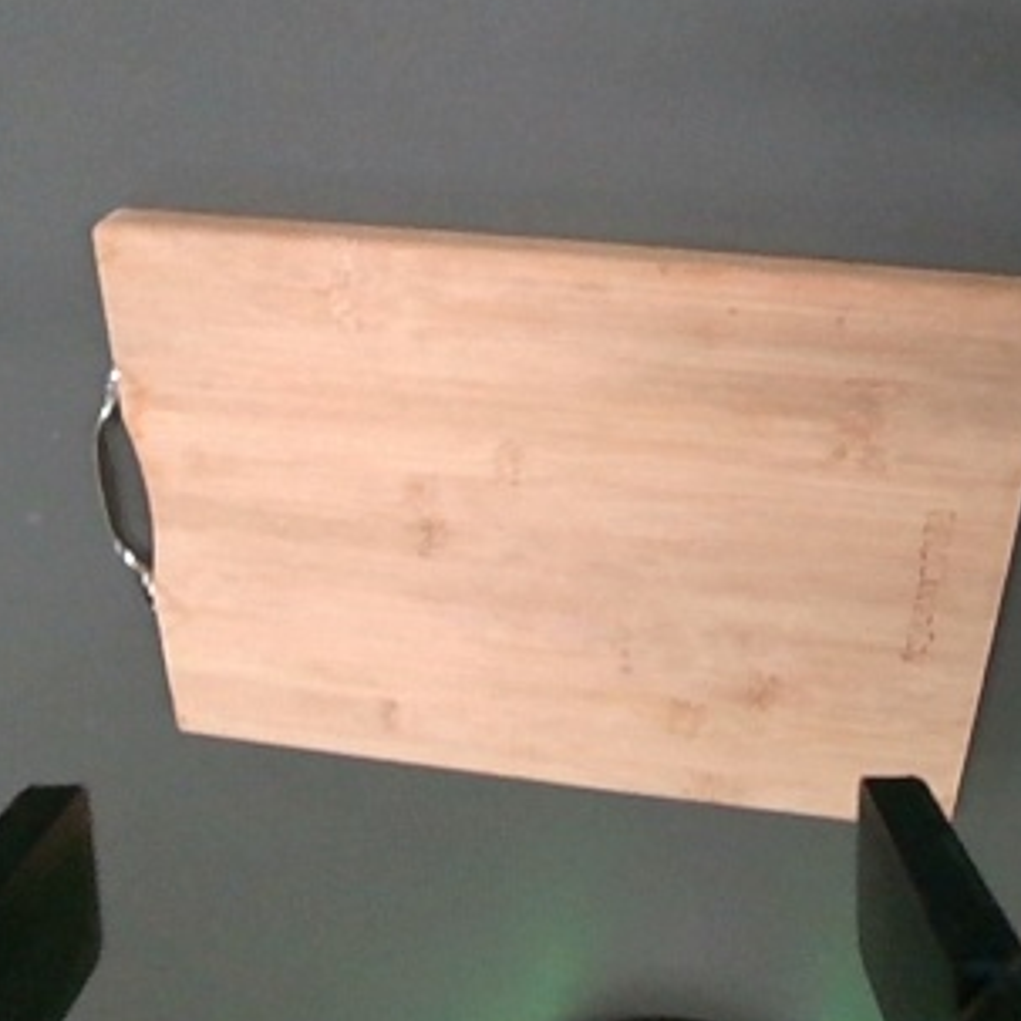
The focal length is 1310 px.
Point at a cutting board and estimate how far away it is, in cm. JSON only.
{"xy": [608, 517], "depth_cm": 48.0}
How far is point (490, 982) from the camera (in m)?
0.63
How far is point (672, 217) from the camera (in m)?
0.44
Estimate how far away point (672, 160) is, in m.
0.43
